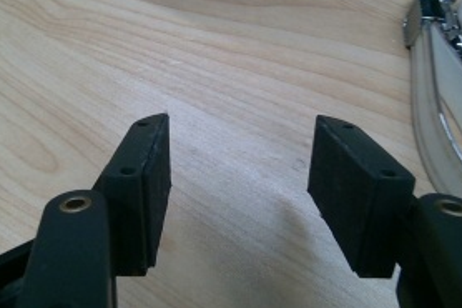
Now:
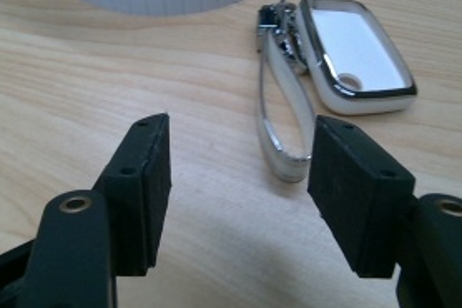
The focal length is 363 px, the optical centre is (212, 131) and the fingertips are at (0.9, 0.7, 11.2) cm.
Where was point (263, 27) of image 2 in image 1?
[426, 19]
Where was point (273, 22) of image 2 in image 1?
[438, 14]
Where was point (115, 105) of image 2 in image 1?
[241, 93]
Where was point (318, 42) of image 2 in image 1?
out of view
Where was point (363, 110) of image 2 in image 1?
out of view
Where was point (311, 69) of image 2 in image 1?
out of view
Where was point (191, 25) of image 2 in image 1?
[324, 9]
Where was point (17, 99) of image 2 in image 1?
[127, 73]
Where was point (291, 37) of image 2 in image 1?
[461, 34]
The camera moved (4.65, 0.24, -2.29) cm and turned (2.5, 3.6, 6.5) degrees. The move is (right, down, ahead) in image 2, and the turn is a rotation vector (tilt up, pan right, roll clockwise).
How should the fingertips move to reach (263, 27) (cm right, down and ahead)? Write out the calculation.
Same point in image 1: (426, 19)
Lens distortion: small
With the camera's turn undone = (426, 19) rotated by (-2.5, -3.6, -6.5) degrees = (381, 18)
Parallax in x = 381 - 263 = 118 px
Pixels from centre = 381 - 212 = 169 px
Depth = (focal length * move right - pixels from centre * move ahead) / parallax = (363 * 4.65 - 169 * (-2.29)) / 118 = (1687.95 - (-387.01)) / 118 = 2074.96 / 118 = 17.6 cm
Right of the camera = (x - centre x) * depth / focal length = (263 - 212) * 17.6 / 363 = 2.5 cm
Down from the camera = (y - centre y) * depth / focal length = (27 - 131) * 17.6 / 363 = -5.0 cm
Offset = (right, down, depth) - fingertips = (2.5, -5.0, 17.6) - (0.9, 0.7, 11.2) = (1.6, -5.7, 6.4) cm
Would the fingertips close on that exact spot? no
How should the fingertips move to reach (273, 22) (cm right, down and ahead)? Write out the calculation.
Same point in image 1: (438, 14)
Lens distortion: small
With the camera's turn undone = (438, 14) rotated by (-2.5, -3.6, -6.5) degrees = (392, 13)
Parallax in x = 392 - 273 = 119 px
Pixels from centre = 392 - 212 = 180 px
Depth = (focal length * move right - pixels from centre * move ahead) / parallax = (363 * 4.65 - 180 * (-2.29)) / 119 = (1687.95 - (-412.2)) / 119 = 2100.15 / 119 = 17.6 cm
Right of the camera = (x - centre x) * depth / focal length = (273 - 212) * 17.6 / 363 = 3.0 cm
Down from the camera = (y - centre y) * depth / focal length = (22 - 131) * 17.6 / 363 = -5.3 cm
Offset = (right, down, depth) - fingertips = (3.0, -5.3, 17.6) - (0.9, 0.7, 11.2) = (2.1, -6.0, 6.4) cm
Would the fingertips close on that exact spot? no
